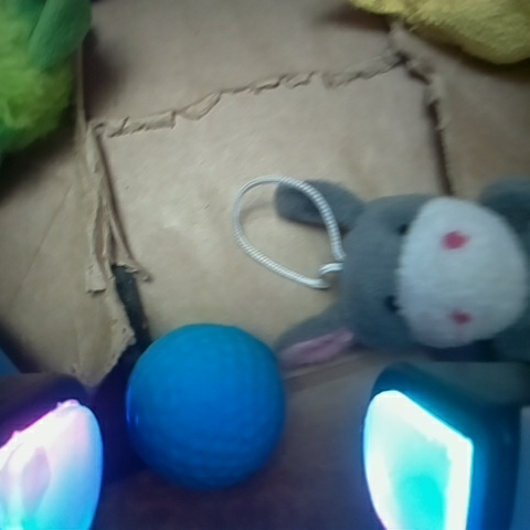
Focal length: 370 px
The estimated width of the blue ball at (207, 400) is 1.5 inches.
